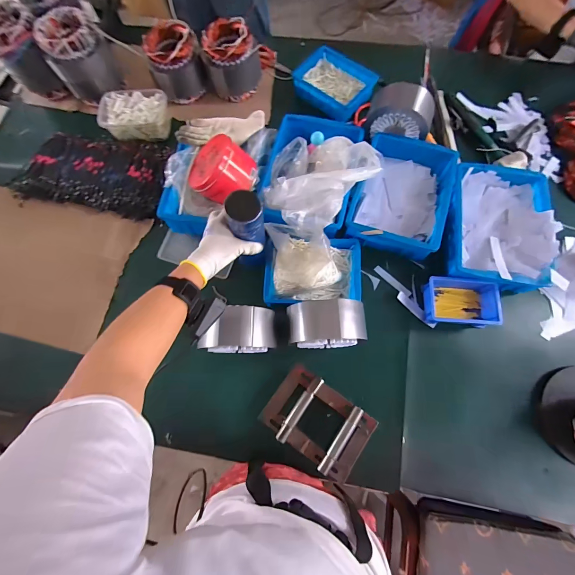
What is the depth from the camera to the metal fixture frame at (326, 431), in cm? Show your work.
Edges: (274, 392), (359, 457)
Actual size across the line of sight ≈ 20.8 cm
Apparent size = sqrt((359 - 274)^2 + (457 - 392)^2) = 107 px
Focal length ≈ 290 px
Distance from the camera = focal length * actual size / apparent size = 290 * 20.8 / 107 = 56.4 cm
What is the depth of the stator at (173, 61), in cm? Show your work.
Edges: (162, 21), (190, 103)
Actual size across the line of sight ≈ 23.9 cm
Apparent size = sqrt((190 - 162)^2 + (103 - 21)^2) = 87 px
Distance from the camera = focal length * actual size / apparent size = 290 * 23.9 / 87 = 79.7 cm
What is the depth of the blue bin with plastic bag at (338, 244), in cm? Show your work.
Edges: (264, 272), (360, 272)
Actual size across the line of sight ≈ 20.0 cm
Apparent size = 360 - 264 = 96 px
Distance from the camera = focal length * actual size / apparent size = 290 * 20.0 / 96 = 60.4 cm
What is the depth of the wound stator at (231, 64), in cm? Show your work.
Edges: (231, 17), (231, 102)
Actual size across the line of sight ≈ 23.3 cm
Apparent size = 102 - 17 = 85 px
Distance from the camera = focal length * actual size / apparent size = 290 * 23.3 / 85 = 79.5 cm
